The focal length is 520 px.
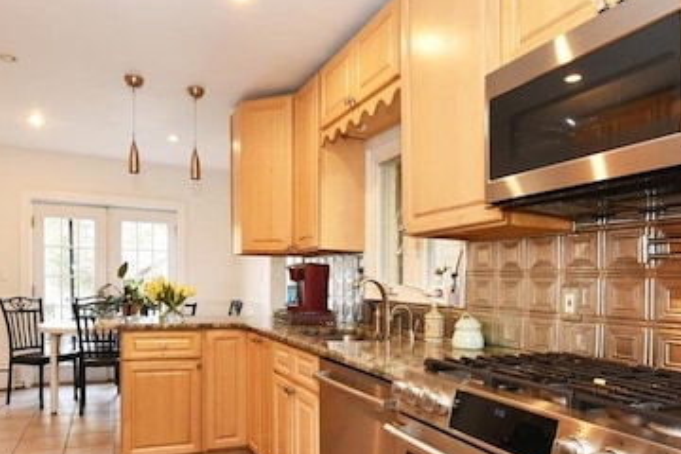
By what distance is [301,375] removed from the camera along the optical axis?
2.30 m

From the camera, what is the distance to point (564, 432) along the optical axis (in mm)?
967

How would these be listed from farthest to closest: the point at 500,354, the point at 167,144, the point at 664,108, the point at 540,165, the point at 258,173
the point at 167,144 → the point at 258,173 → the point at 500,354 → the point at 540,165 → the point at 664,108

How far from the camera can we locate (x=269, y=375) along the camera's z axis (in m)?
2.76

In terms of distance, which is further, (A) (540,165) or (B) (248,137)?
(B) (248,137)

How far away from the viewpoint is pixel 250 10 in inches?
109

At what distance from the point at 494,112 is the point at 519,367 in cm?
77

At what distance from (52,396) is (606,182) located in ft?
14.5

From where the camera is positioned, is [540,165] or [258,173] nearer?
[540,165]

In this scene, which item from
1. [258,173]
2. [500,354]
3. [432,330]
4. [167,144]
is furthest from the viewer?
[167,144]

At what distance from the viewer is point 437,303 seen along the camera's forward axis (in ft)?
7.89

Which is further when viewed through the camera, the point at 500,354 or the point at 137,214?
the point at 137,214

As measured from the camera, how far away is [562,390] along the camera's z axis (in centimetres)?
111

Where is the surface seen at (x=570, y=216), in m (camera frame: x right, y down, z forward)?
(0.76, -0.02, 1.78)

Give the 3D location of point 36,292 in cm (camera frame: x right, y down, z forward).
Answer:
(-325, 71, 537)

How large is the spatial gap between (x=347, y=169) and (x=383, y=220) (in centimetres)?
38

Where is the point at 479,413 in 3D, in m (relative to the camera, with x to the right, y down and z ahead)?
(0.32, 0.43, 1.17)

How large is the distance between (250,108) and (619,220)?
2627 millimetres

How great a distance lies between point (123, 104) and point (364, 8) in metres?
2.31

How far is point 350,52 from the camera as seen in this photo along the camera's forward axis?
111 inches

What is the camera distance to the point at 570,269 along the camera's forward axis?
1806mm

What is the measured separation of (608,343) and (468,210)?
0.61m

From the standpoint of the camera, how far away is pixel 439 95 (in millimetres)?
1981
